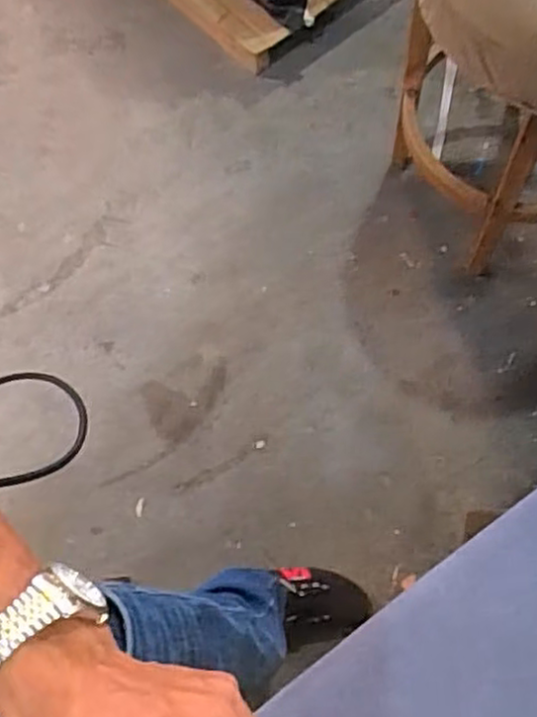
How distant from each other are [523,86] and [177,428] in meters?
0.83

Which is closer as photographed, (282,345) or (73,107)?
(282,345)

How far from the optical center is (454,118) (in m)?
1.52

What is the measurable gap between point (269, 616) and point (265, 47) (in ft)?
4.03

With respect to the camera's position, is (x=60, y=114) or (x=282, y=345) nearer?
(x=282, y=345)

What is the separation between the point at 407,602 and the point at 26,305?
1162 mm

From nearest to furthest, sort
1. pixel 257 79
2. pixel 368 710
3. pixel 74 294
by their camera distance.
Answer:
pixel 368 710 → pixel 74 294 → pixel 257 79

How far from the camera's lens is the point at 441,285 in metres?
1.39

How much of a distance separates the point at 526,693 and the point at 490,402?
0.89 meters

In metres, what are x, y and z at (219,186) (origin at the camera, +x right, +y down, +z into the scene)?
(-0.101, -0.362, 1.517)

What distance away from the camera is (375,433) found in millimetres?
1294

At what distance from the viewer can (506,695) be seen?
18.21 inches

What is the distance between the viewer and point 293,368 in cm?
135.3

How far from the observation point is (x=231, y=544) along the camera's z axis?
125.7 centimetres

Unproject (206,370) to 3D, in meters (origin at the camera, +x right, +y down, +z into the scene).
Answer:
(-0.118, 0.025, 1.383)

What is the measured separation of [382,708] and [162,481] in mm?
880

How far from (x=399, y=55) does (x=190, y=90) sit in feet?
1.61

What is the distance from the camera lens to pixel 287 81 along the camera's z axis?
5.366ft

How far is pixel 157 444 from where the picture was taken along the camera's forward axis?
52.48 inches

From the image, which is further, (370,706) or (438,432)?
(438,432)

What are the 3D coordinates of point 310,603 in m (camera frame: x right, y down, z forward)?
(0.068, 0.397, 1.127)

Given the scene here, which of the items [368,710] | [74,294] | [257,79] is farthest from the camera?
[257,79]

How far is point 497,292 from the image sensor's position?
1374 mm
